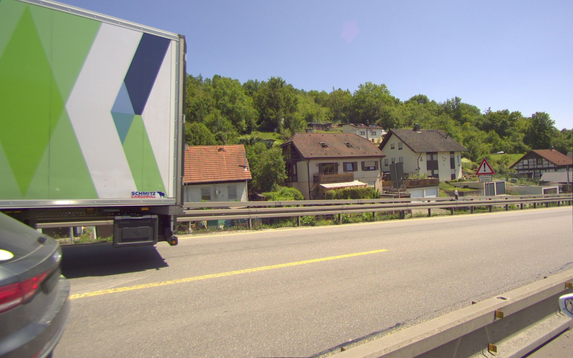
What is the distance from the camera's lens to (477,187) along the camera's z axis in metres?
47.9

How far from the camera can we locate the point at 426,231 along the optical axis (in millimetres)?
9223

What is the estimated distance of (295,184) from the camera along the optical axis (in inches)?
1561

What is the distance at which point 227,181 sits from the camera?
5.58 meters

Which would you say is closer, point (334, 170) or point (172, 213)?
point (172, 213)

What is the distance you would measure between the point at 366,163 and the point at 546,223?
29.9 meters

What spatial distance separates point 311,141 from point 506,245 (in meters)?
33.5

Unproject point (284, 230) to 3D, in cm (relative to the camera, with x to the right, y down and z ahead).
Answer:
(-13, 150, 939)

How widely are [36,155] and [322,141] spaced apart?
3794 centimetres

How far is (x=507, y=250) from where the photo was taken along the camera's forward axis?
6.75 m

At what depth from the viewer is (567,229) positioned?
32.6 feet

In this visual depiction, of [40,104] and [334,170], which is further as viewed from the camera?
[334,170]

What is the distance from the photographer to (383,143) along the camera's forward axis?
60679 millimetres

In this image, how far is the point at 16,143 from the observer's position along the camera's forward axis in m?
4.01

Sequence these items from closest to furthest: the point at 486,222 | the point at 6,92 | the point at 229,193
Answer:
the point at 6,92, the point at 229,193, the point at 486,222

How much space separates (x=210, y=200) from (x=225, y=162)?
0.74 metres

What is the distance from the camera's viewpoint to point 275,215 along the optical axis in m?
10.2

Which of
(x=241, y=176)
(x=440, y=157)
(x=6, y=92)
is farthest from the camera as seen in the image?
(x=440, y=157)

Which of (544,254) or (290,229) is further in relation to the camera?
(290,229)

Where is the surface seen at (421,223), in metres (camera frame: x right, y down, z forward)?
(5.11, 1.56, 11.32)

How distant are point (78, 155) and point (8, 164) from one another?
0.79 metres

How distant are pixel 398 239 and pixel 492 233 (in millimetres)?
3502

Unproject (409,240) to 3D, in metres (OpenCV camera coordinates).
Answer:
(3.17, 1.51, 7.69)
